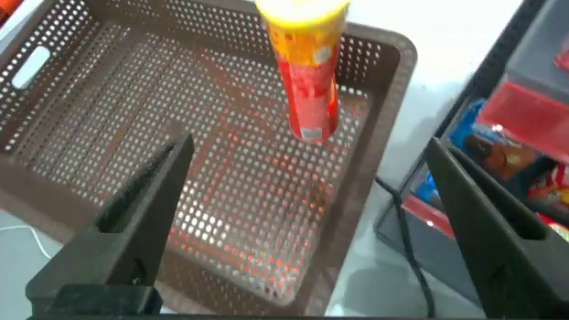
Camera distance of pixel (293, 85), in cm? 25.5 centimetres from the camera.
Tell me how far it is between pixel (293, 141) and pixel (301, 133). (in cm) About 5.7 centimetres, straight-line.
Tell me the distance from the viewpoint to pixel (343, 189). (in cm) Somewhere near 36.6 centimetres.
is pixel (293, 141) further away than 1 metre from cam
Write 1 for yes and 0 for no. 0
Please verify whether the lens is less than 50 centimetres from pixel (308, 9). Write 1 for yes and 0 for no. 1
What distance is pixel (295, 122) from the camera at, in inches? Close to 13.0 inches.
